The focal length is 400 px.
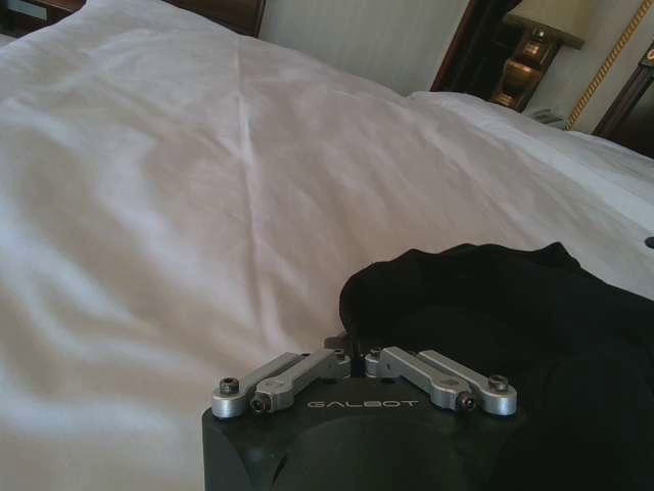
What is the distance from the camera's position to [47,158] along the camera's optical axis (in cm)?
29.6

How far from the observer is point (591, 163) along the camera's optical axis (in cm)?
93.4

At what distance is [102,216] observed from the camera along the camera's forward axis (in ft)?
0.86

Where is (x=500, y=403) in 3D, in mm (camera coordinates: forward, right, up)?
(127, 55, -48)

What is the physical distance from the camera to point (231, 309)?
8.93 inches

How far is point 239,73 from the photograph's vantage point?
0.68 meters

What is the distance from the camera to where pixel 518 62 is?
215.7 cm

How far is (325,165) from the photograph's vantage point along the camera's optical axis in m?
0.47

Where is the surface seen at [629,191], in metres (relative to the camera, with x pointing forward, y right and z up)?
(0.826, 0.626, 0.124)

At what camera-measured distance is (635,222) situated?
2.596ft

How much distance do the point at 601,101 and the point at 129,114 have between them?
228.0 cm

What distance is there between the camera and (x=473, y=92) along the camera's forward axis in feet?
10.79

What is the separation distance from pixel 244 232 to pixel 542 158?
0.98 metres

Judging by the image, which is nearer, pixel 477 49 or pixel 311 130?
pixel 311 130

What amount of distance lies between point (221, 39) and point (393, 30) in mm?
2651

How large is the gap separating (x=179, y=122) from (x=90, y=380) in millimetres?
337

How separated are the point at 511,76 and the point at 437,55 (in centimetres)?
129.7

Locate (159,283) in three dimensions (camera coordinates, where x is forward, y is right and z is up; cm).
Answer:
(22.8, -9.5, -1.8)

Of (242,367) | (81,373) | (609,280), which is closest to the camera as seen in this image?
(81,373)

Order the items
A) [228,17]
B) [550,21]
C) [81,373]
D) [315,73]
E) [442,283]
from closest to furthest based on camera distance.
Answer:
[81,373]
[442,283]
[315,73]
[550,21]
[228,17]

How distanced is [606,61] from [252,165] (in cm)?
232.3

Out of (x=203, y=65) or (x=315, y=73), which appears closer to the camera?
(x=203, y=65)

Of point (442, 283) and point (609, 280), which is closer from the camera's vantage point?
point (442, 283)
